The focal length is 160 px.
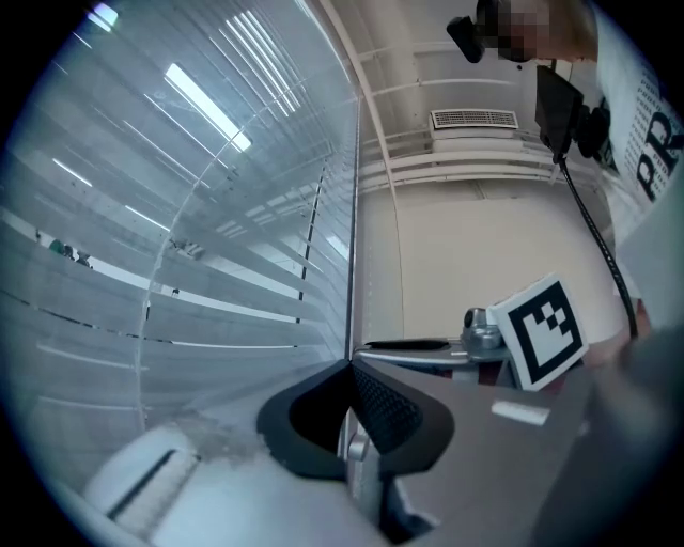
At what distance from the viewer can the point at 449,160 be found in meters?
1.355

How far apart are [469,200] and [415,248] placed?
3.479 feet

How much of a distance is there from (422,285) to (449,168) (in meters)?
1.374

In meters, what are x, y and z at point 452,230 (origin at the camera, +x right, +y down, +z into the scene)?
(1.245, -0.517, 1.628)

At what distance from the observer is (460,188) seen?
1.758 metres

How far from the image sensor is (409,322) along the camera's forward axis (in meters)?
1.476

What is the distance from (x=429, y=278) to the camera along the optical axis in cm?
155.1

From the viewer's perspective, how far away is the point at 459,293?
1.405 meters

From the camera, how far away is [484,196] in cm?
160.8

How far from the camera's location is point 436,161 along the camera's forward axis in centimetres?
138.6

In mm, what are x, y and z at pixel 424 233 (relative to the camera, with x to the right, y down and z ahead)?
(926, -481, 1727)

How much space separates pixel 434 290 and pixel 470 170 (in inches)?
57.64

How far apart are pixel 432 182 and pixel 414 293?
5.336ft

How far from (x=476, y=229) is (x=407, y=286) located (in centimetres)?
109.6

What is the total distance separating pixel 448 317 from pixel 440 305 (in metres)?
0.144

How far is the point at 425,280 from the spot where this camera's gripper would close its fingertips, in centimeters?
166.6

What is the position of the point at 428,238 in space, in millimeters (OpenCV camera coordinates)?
(947, -412, 1694)

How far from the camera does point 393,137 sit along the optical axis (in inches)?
62.65

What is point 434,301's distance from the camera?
1461mm

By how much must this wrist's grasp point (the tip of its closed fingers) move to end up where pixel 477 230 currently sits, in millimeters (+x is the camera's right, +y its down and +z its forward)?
(1524, -572, 1416)
